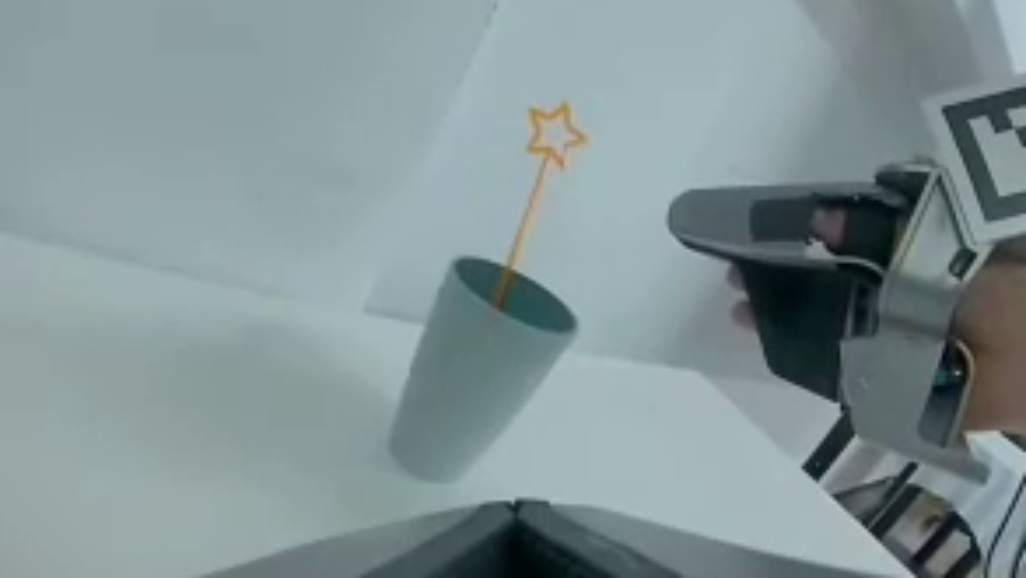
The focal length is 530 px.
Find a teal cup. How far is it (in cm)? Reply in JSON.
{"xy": [481, 366], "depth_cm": 25.9}
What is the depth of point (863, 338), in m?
0.192
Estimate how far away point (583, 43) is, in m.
0.597
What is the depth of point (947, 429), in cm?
16.4
